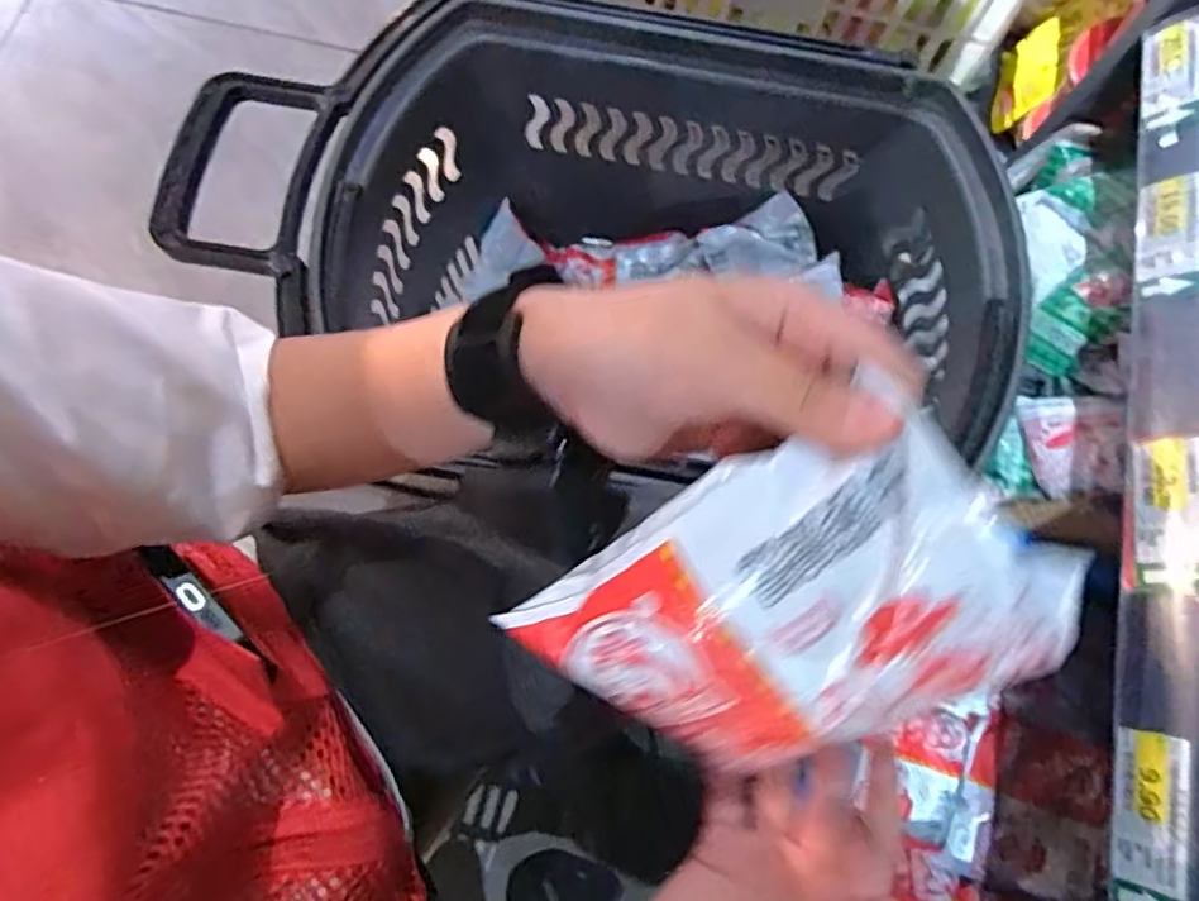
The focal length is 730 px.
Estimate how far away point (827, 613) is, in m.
0.20
